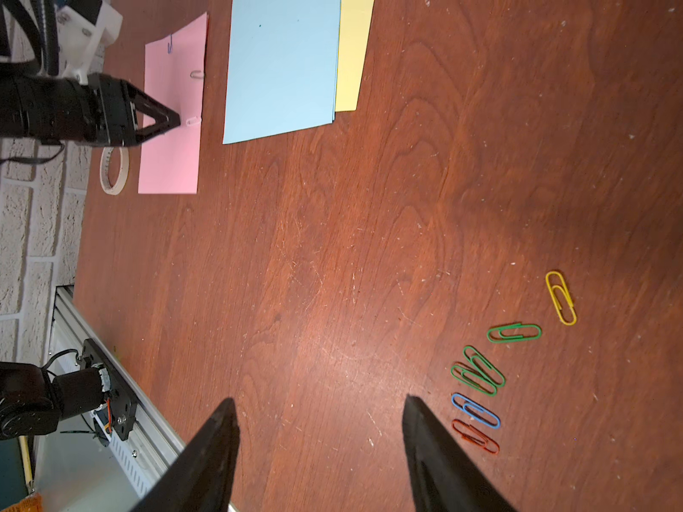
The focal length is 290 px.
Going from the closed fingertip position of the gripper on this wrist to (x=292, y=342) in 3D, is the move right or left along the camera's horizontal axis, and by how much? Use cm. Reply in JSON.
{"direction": "left", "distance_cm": 4.1}

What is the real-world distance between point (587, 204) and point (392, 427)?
18.4 cm

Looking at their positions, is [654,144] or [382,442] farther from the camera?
[382,442]

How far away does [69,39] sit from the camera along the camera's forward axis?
281 mm

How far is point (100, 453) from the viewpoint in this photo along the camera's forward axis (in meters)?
0.465

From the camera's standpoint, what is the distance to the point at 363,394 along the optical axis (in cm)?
23.2

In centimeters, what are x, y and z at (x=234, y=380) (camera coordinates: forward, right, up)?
(30.8, -11.8, -12.6)

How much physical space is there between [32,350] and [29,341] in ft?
0.070

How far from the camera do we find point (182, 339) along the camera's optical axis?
0.357 meters

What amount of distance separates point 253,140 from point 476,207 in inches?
8.80

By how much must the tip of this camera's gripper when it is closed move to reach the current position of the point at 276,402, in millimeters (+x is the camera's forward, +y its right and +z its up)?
(182, -58, -83)

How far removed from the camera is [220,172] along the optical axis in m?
0.322

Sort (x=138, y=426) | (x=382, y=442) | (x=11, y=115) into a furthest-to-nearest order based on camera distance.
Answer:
1. (x=138, y=426)
2. (x=11, y=115)
3. (x=382, y=442)

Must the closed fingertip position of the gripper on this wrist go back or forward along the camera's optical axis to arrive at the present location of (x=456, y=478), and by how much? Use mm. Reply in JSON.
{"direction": "back", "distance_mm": 34}

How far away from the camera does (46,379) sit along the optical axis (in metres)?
0.396

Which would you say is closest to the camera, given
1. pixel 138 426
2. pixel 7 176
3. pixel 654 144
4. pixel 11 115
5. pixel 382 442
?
pixel 654 144

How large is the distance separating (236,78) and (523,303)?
0.333 meters

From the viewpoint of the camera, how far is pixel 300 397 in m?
0.264

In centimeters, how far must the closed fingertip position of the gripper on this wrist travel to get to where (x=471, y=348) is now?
13.3

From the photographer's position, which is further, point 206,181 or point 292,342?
point 206,181

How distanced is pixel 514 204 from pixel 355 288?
0.398 ft

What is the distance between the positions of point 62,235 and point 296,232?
0.635 m

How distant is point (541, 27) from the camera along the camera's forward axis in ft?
0.578

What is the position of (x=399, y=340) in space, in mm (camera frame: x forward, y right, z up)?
(218, 42, -58)

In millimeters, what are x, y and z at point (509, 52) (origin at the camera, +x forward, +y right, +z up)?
(184, 104, 118)

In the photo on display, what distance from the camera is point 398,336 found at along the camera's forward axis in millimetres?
219
